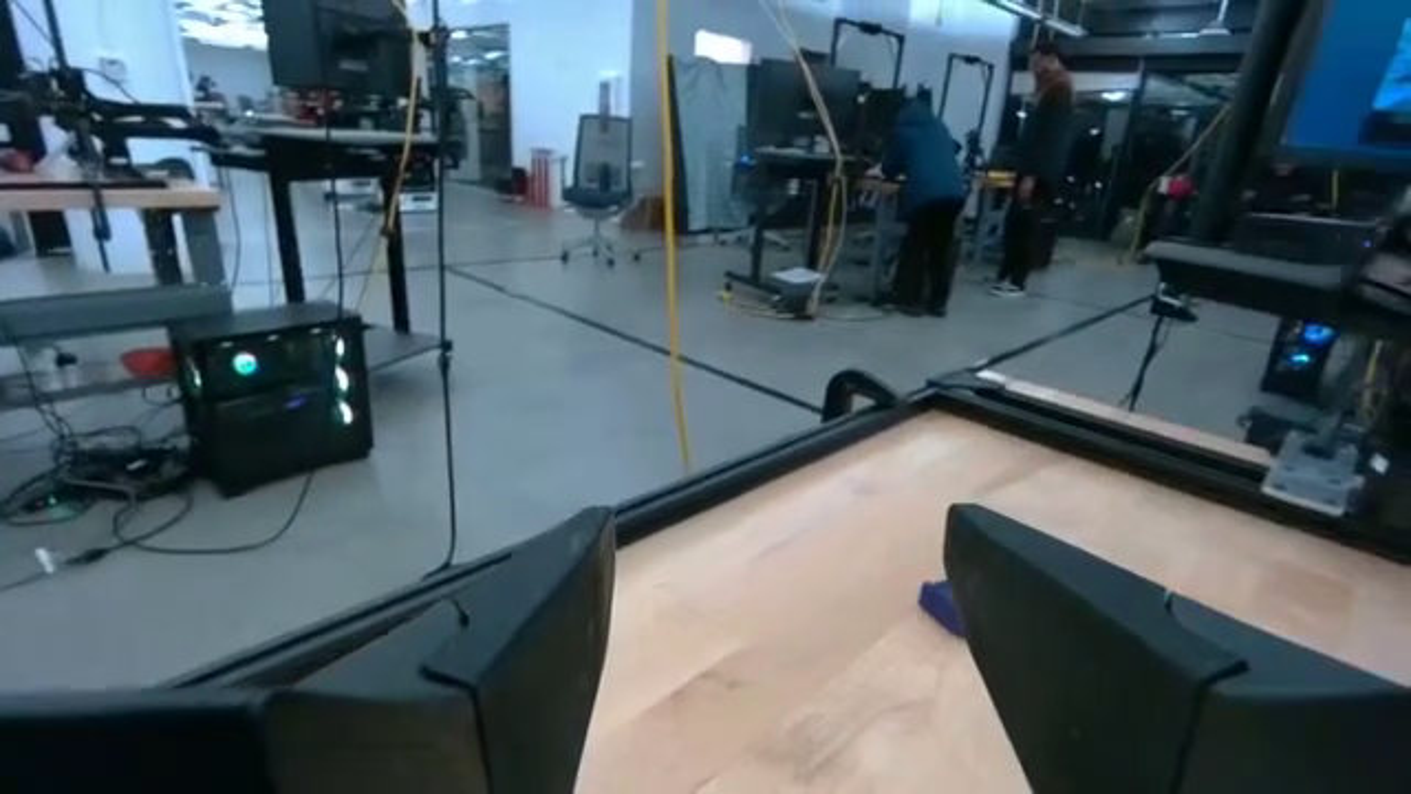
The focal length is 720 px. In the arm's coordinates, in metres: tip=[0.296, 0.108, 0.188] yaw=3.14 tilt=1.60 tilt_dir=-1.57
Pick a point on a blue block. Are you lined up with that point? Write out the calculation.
Blue block: at (929, 603)
Spot straight below the gripper: below the picture
Error right in the picture ≈ 0.136 m
Error up in the picture ≈ 0.257 m
Picture right, in the arm's axes = (cos(yaw), sin(yaw)) = (cos(3.14), sin(3.14)) = (-1.000, 0.002)
Picture up, in the arm's axes = (-sin(yaw), cos(yaw)) = (-0.002, -1.000)
Move = error right · picture right + error up · picture up = 0.136 · (-1.000, 0.002) + 0.257 · (-0.002, -1.000) = (-0.137, -0.257) m
Goal = tip + move = (0.296, 0.108) + (-0.137, -0.257) = (0.159, -0.149) m
Distance to move = √((-0.137)² + (-0.257)²) = 0.291 m
Lined up (within 0.02 m)? 0.291 ≥ 0.02, so no
